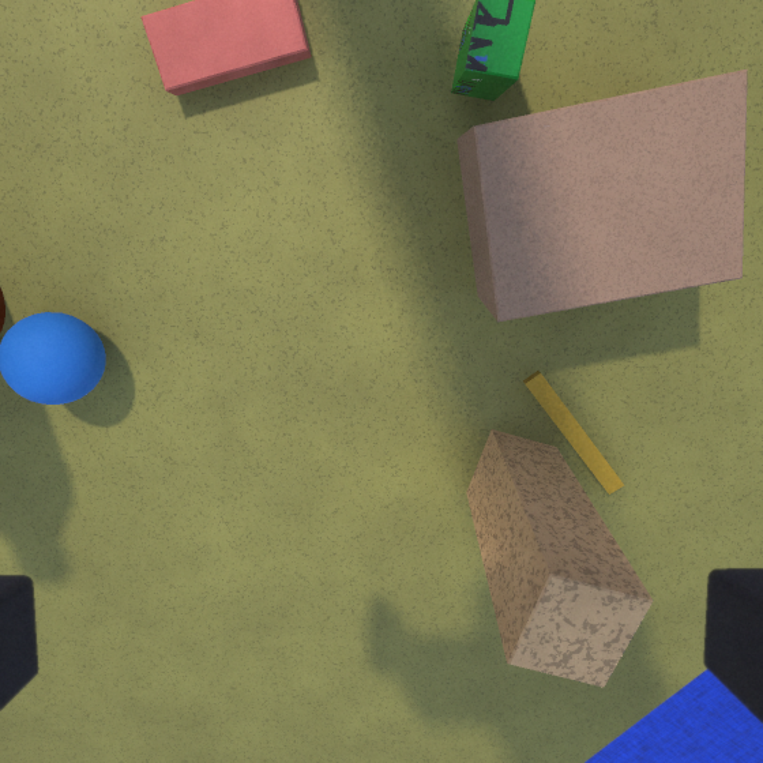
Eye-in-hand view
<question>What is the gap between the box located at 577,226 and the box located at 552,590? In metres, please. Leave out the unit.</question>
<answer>0.08</answer>
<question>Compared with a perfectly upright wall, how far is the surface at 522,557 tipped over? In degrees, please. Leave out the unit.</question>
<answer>0</answer>
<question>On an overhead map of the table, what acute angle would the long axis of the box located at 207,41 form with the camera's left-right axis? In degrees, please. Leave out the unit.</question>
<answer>14</answer>
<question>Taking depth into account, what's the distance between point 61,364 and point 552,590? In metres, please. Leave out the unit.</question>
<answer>0.24</answer>
